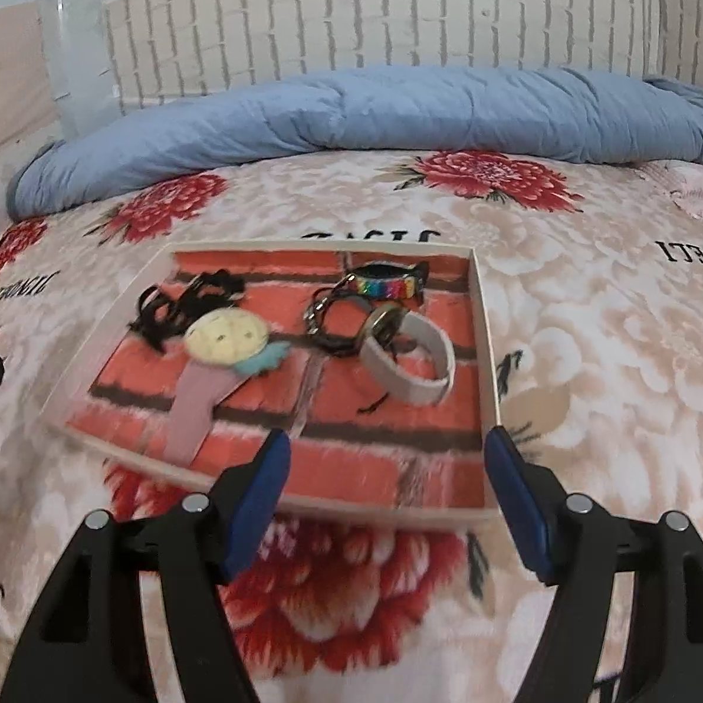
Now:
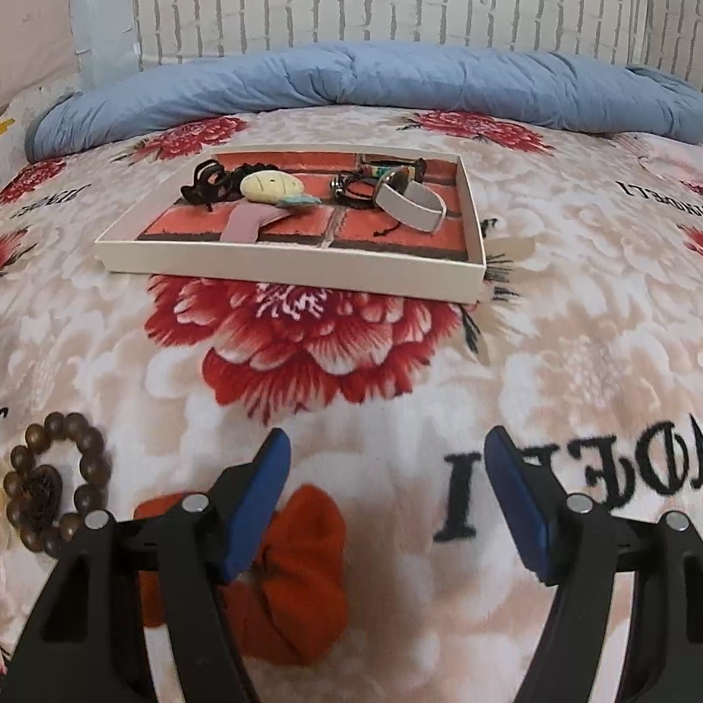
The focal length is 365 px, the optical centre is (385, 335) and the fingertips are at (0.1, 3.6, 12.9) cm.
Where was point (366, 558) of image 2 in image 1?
out of view
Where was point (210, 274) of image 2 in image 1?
[163, 480]
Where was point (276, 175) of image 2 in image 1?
[226, 325]
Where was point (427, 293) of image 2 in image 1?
[425, 528]
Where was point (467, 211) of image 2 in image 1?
[481, 349]
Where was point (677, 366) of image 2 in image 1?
out of view
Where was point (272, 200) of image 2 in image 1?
[224, 365]
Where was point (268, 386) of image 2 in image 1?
[243, 645]
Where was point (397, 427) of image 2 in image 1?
out of view
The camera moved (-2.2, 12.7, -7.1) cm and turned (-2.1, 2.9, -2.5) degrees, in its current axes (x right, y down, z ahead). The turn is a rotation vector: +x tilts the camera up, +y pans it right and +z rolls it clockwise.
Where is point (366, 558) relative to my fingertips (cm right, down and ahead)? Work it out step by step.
Match in image 1: out of view, so can't triangulate
Estimated depth ≈ 13.7 cm
Right of the camera ≈ -0.8 cm
Down from the camera ≈ 9.7 cm
Offset = (right, down, depth) - fingertips = (-0.8, 9.7, 13.7) - (0.1, 3.6, 12.9) = (-0.9, 6.1, 0.8) cm
Would the fingertips close on that exact spot? no
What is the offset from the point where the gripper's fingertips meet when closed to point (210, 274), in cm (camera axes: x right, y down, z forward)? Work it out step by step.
Match in image 1: (163, 480)
Lens distortion: too large to triangulate
Estimated depth ≈ 25.5 cm
Right of the camera ≈ -13.5 cm
Down from the camera ≈ -4.7 cm
Offset = (right, down, depth) - fingertips = (-13.5, -4.7, 25.5) - (0.1, 3.6, 12.9) = (-13.6, -8.3, 12.6) cm
Would the fingertips close on that exact spot? no
